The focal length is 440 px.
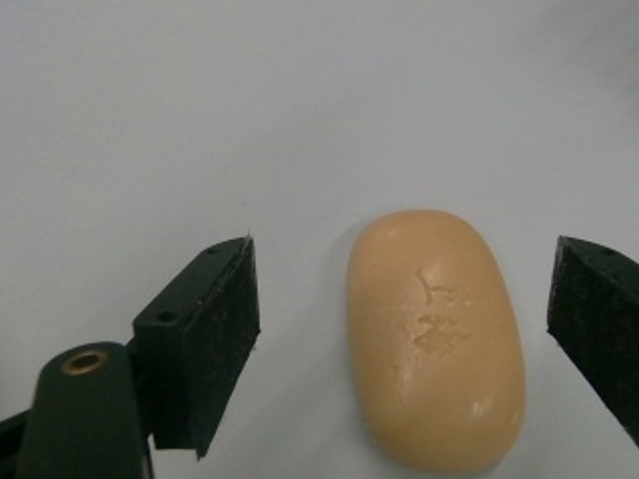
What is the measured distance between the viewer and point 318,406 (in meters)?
0.15

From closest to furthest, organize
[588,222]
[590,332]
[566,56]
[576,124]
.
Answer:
[590,332], [588,222], [576,124], [566,56]

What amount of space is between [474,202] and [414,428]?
0.10 metres

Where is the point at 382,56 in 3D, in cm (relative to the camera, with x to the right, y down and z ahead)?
(3.5, -10.0, 23.4)

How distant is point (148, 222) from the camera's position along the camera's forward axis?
191mm

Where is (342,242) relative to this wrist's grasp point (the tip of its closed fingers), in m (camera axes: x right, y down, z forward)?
(-0.010, -0.006, 0.069)

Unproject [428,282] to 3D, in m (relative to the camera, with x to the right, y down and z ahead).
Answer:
(0.038, 0.015, 0.147)

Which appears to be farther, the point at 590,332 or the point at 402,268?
the point at 402,268

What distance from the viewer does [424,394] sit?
130 mm

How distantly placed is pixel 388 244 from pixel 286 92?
0.364 ft

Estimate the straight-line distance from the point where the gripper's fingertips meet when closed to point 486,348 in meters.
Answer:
0.05

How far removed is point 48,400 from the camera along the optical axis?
0.06 m

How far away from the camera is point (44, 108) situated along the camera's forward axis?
22.7 cm

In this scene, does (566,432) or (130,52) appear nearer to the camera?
(566,432)

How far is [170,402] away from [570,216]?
0.18 meters

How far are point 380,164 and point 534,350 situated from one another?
0.10 meters

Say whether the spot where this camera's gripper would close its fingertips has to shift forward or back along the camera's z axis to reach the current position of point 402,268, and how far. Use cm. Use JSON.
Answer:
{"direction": "forward", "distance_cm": 3.9}

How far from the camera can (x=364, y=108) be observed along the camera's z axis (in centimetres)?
21.6

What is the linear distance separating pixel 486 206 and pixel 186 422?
0.509 feet

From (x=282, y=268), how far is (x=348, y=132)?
0.08m

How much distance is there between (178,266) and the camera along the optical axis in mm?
180

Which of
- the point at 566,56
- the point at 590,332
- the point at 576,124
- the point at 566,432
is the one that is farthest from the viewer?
the point at 566,56

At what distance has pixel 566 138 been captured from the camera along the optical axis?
20.1cm

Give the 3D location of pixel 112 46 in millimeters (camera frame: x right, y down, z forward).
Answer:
(-113, -106, 247)

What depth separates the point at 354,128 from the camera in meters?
0.21

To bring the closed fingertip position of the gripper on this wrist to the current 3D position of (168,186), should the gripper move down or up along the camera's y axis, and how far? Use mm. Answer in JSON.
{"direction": "up", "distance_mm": 31}
